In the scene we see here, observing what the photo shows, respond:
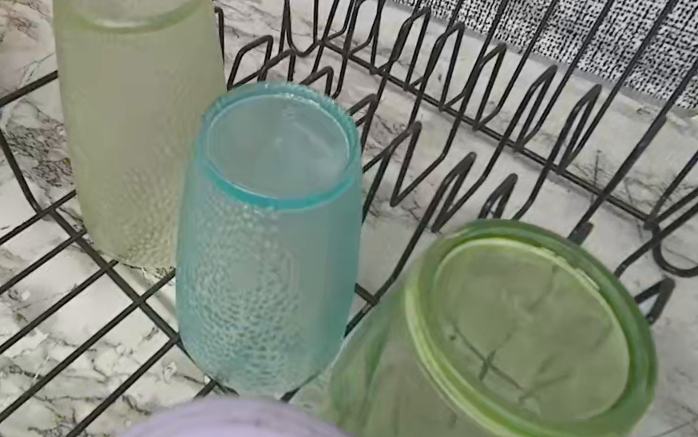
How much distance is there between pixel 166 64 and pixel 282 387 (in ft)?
0.414

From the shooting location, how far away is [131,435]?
77 millimetres

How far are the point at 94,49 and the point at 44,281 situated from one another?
0.139m

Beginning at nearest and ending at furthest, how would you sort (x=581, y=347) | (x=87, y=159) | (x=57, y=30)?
(x=581, y=347) → (x=57, y=30) → (x=87, y=159)

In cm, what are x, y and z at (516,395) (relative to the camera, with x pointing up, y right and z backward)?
(-4.0, 3.8, -14.2)

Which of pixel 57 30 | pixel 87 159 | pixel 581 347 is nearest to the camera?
pixel 581 347

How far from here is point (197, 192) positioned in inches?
6.50

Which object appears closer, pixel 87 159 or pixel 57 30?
pixel 57 30

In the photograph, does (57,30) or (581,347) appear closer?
(581,347)

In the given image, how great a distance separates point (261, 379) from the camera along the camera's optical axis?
8.23 inches

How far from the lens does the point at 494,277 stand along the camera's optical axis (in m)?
0.163

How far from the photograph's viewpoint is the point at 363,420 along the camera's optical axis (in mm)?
174

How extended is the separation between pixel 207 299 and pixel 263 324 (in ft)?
0.071

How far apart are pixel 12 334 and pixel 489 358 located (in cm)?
21.6

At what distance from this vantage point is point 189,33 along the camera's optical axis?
0.180 meters

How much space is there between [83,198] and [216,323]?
0.092m

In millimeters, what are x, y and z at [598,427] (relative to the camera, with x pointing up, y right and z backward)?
(-46, 56, -141)

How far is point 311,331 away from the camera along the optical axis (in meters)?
0.195

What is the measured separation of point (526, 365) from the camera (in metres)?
0.148

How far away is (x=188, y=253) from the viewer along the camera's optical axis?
18.2 centimetres

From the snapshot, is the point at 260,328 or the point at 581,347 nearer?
the point at 581,347

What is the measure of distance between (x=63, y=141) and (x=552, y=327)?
29.7cm

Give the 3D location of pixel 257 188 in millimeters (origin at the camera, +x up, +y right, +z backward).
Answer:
(8, -28, -156)
